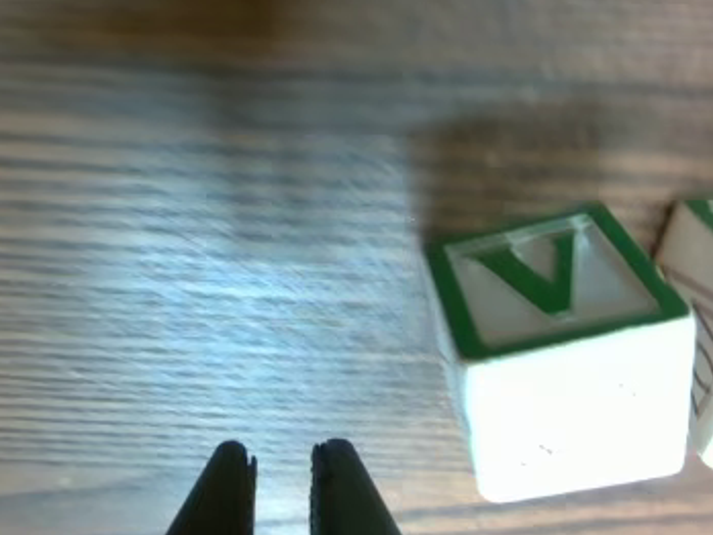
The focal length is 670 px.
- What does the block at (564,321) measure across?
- About 3.1 centimetres
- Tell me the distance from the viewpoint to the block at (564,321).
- About 8.8 centimetres
